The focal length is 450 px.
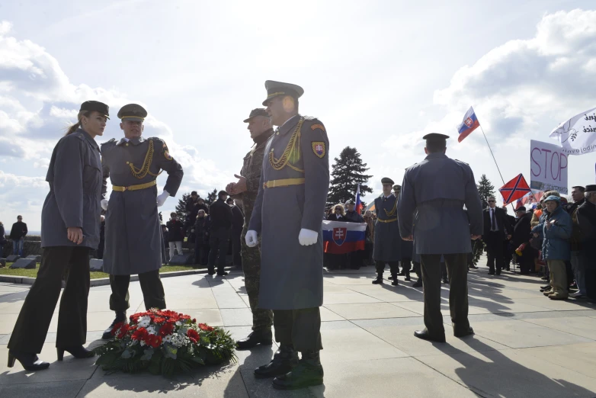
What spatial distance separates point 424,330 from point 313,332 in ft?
6.11

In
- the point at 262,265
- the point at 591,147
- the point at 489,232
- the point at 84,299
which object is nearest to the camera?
the point at 262,265

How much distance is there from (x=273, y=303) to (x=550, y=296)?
627 centimetres

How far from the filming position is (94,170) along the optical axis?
3.91m

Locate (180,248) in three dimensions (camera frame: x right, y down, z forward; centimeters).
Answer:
(-420, 178, 1592)

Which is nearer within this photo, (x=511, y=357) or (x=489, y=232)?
(x=511, y=357)

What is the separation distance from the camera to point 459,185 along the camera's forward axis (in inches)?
181

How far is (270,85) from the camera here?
351cm

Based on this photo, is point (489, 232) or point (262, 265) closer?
point (262, 265)

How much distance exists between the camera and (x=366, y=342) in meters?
4.20

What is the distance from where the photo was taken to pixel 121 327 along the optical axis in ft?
11.6

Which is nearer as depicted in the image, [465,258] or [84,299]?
[84,299]

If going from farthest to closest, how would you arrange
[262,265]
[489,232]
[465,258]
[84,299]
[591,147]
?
1. [489,232]
2. [591,147]
3. [465,258]
4. [84,299]
5. [262,265]

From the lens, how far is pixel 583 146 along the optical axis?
1048cm

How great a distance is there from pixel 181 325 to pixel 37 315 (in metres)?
1.09

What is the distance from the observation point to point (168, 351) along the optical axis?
330 centimetres

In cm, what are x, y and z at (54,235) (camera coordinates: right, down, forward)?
(-195, 29, 358)

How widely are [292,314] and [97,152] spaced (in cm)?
232

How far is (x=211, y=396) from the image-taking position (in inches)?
112

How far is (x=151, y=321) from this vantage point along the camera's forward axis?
3535 mm

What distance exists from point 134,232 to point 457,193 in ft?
10.6

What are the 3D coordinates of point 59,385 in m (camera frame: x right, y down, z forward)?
(-1.62, 1.26, 3.03)

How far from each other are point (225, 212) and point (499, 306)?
683 cm
